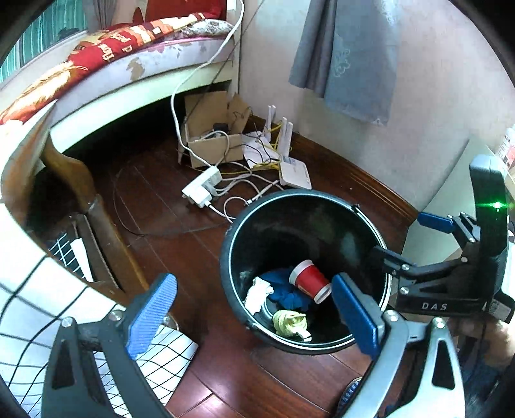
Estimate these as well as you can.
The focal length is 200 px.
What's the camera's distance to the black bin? ~24.9 centimetres
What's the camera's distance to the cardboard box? ~63.8 centimetres
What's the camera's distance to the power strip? ~56.7 centimetres
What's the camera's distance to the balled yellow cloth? ~33.7 centimetres
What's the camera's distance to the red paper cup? ~37.8 centimetres
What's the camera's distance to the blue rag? ~41.7 centimetres
